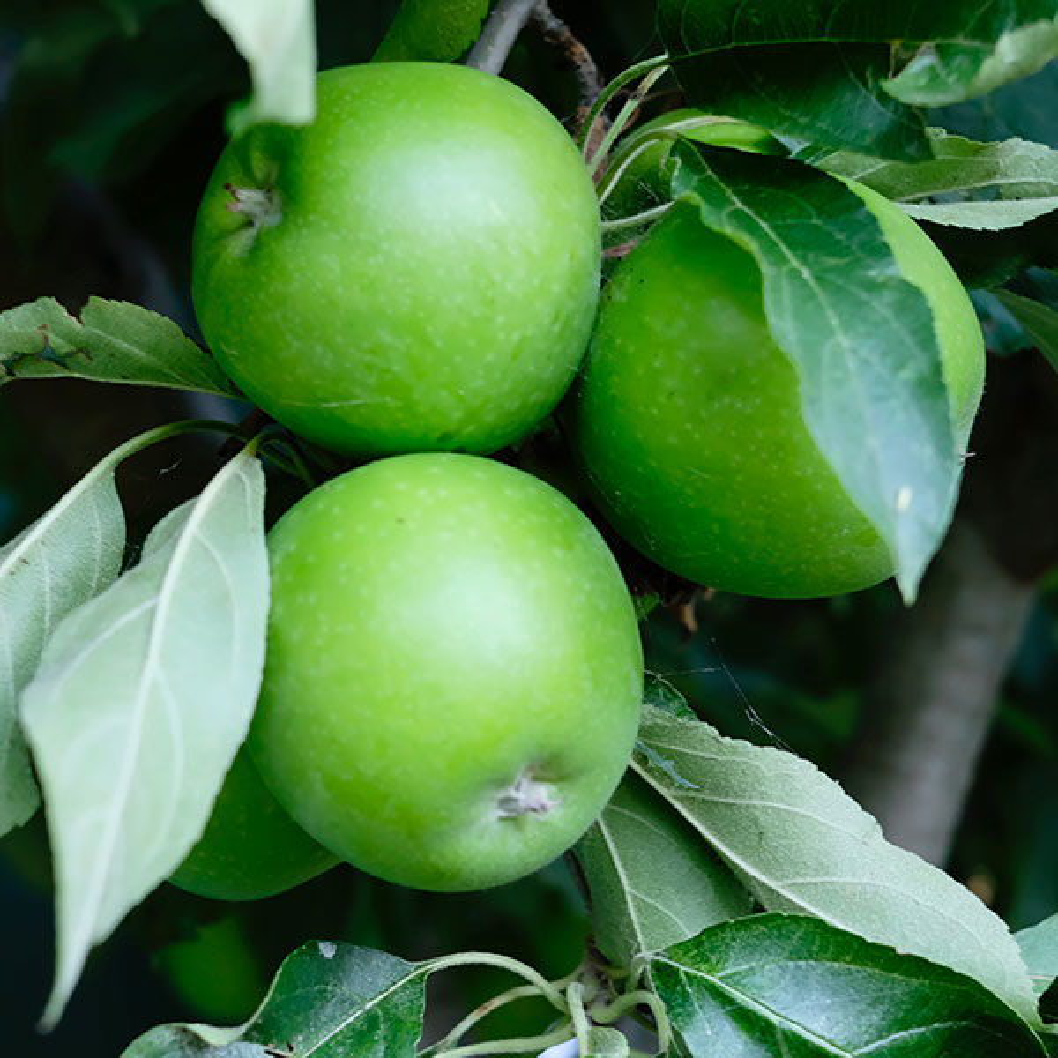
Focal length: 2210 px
The distance from the camera to the green leaf seen at (149, 711) comes out to 33.3 centimeters.
The green apple seen at (447, 672) lies at roughly 34.3 centimeters from the camera.
The distance from the camera to the surface at (827, 582) is 38.7 centimeters.
The vector from the surface at (427, 157) to the green leaf seen at (149, 711) has a length of 10.0 centimeters.
